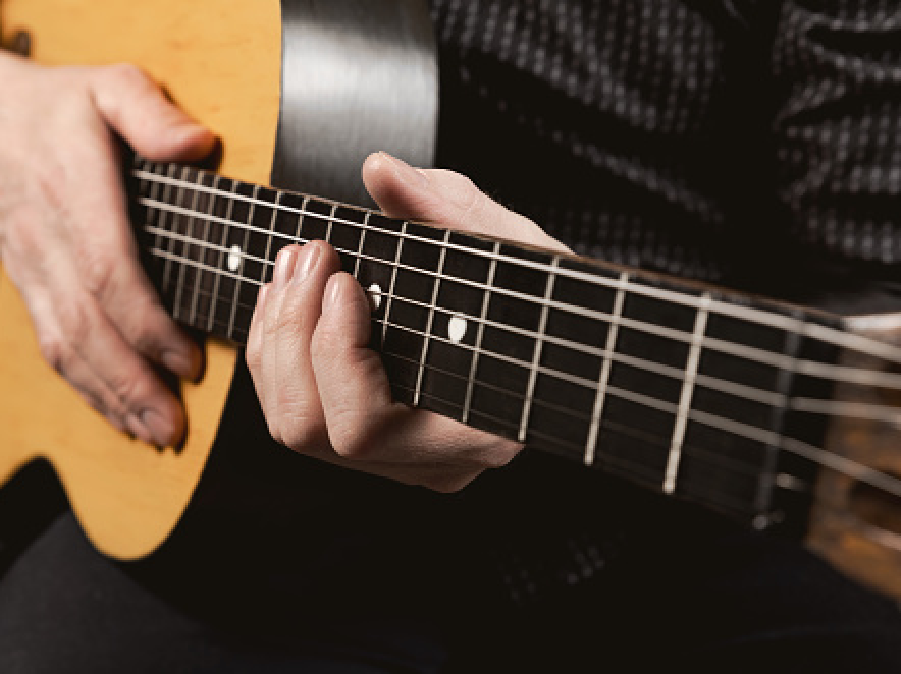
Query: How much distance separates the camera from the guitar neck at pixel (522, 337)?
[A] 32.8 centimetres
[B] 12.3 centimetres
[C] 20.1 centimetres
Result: [A]
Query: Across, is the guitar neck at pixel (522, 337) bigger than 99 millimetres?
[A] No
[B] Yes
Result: [A]
